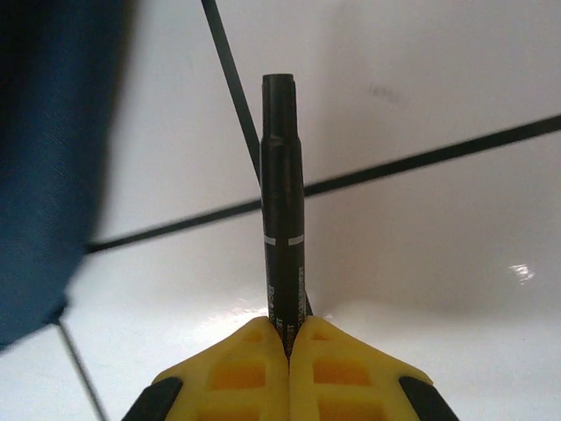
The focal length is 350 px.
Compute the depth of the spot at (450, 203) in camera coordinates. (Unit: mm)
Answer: Around 94 millimetres
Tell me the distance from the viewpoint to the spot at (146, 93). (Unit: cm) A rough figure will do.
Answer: Around 11 centimetres
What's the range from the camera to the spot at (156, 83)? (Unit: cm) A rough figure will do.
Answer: Around 10 centimetres
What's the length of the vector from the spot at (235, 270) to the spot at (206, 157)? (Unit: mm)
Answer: Around 38 millimetres
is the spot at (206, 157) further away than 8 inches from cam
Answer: Nope
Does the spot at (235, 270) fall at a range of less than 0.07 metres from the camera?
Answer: Nope
